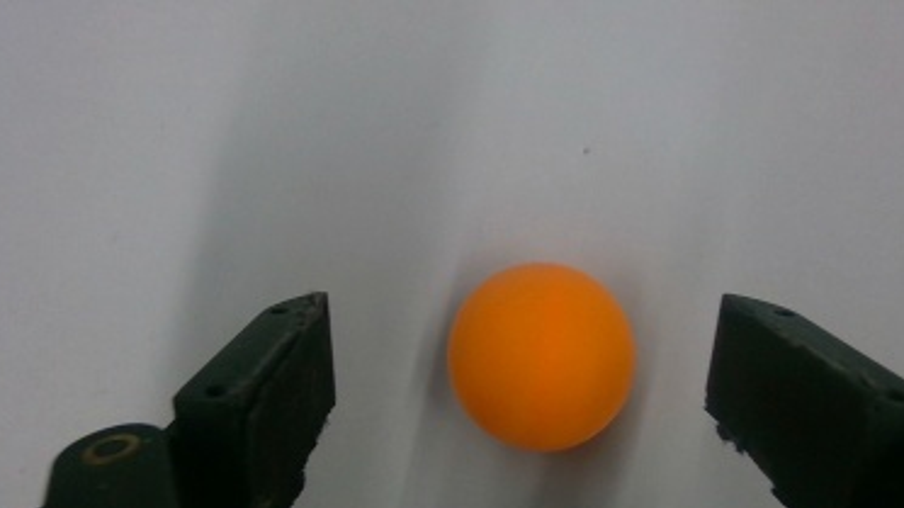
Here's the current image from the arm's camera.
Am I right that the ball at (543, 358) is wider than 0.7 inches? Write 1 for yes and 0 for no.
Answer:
1
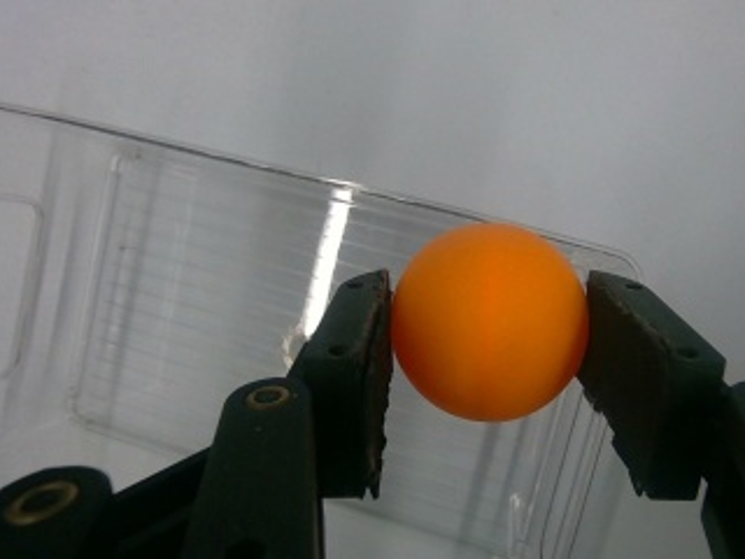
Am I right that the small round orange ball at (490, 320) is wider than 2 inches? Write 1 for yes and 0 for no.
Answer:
0
